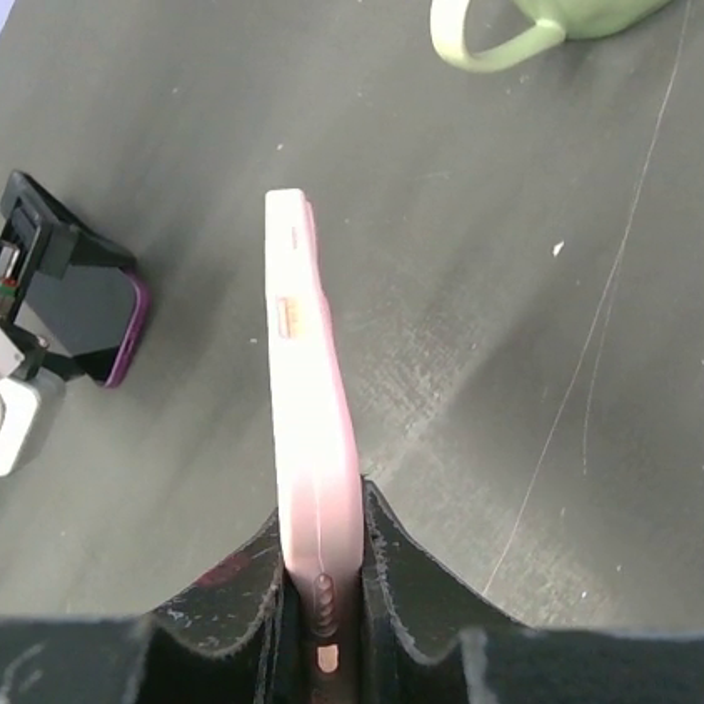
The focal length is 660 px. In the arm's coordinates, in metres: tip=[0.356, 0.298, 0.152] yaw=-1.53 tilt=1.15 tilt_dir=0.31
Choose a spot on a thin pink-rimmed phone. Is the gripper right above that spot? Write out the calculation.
Thin pink-rimmed phone: at (316, 459)
Going straight down, the gripper lands at: (513, 514)
Offset right in the picture ≈ 0.027 m, ignoring height (the point only appears left of the landing spot because of the viewpoint)
Offset up in the picture ≈ 0.001 m
Picture right, in the arm's axes = (cos(yaw), sin(yaw)) = (cos(-1.53), sin(-1.53)) = (0.041, -0.999)
Picture up, in the arm's axes = (-sin(yaw), cos(yaw)) = (0.999, 0.041)
Move = offset right * picture right + offset up * picture up = 0.027 * (0.041, -0.999) + 0.001 * (0.999, 0.041) = (0.002, -0.027) m
Goal = tip + move = (0.356, 0.298) + (0.002, -0.027) = (0.358, 0.271) m
Length of the move = sqrt(0.002^2 + (-0.027)^2) = 0.027 m
Lined up (within 0.02 m)? 0.027 >= 0.02, so no
